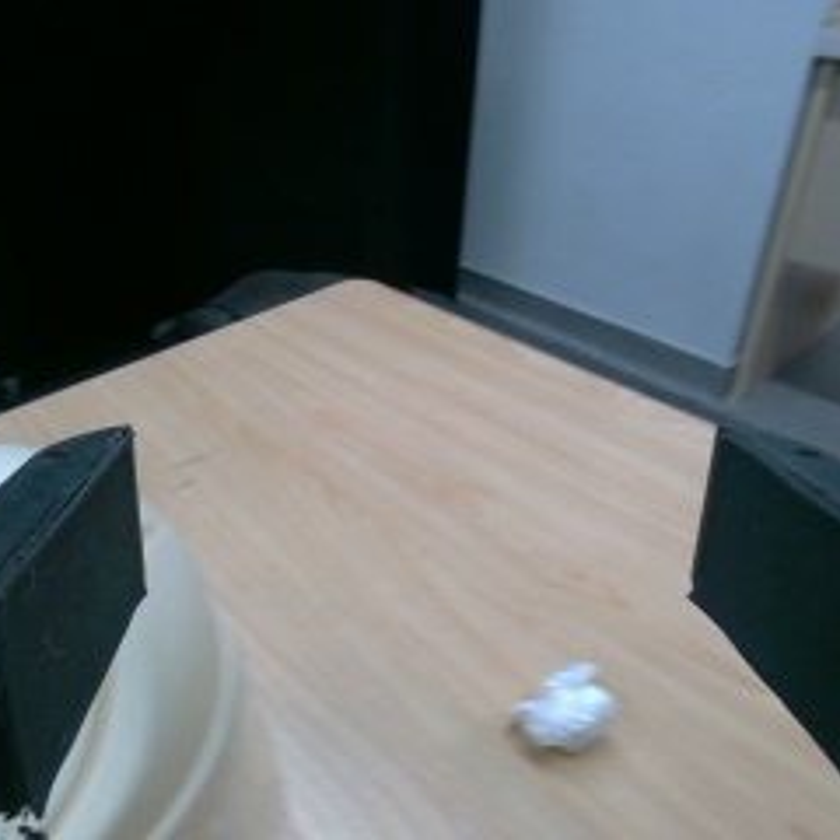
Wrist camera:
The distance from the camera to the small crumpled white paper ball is thirty-two centimetres.
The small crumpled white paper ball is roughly four centimetres across.
